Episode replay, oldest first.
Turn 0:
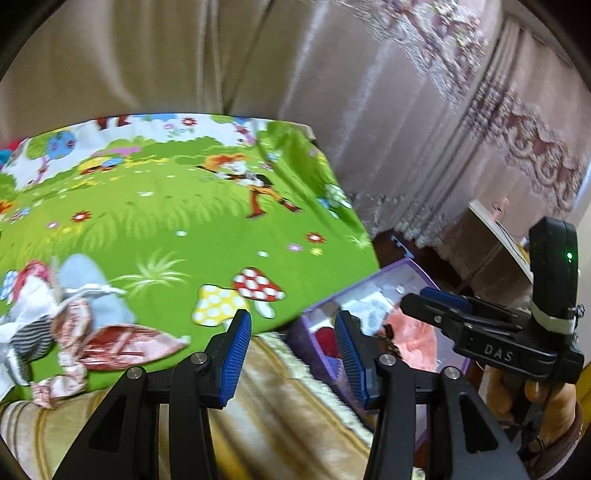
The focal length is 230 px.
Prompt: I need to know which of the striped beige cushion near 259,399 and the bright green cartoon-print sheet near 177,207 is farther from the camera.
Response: the bright green cartoon-print sheet

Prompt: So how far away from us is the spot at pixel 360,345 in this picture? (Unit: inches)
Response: 3.4 inches

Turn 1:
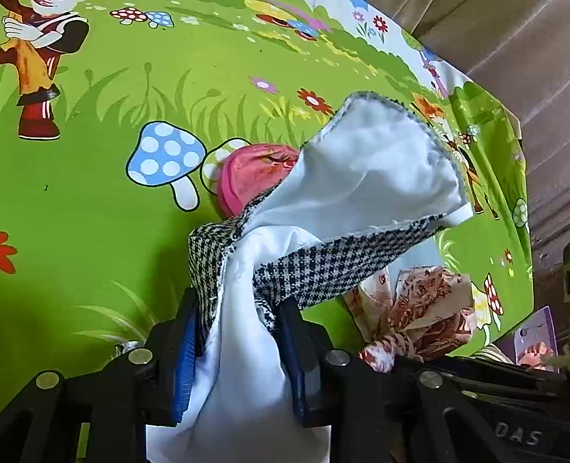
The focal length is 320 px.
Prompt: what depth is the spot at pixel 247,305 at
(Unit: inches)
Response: 3.7 inches

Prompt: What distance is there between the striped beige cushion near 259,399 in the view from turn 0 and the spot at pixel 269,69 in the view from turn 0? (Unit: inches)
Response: 28.0 inches

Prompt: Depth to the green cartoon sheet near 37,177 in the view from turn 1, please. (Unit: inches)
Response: 4.8 inches

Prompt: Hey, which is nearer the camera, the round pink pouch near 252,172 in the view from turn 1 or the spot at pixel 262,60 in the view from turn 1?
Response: the round pink pouch near 252,172 in the view from turn 1

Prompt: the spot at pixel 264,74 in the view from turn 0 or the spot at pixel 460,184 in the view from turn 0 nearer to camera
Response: the spot at pixel 264,74 in the view from turn 0

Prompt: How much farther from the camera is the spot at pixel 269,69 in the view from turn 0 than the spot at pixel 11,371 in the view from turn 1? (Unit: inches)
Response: 15.7 inches

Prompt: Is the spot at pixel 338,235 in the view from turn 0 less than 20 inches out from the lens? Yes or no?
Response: yes

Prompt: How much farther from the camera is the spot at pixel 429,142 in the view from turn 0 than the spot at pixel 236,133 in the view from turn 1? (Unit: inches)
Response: 26.2 inches

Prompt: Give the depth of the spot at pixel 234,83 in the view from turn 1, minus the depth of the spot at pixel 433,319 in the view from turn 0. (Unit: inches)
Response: 3.7 inches

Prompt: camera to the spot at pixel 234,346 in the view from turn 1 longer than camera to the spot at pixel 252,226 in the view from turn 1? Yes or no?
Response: no

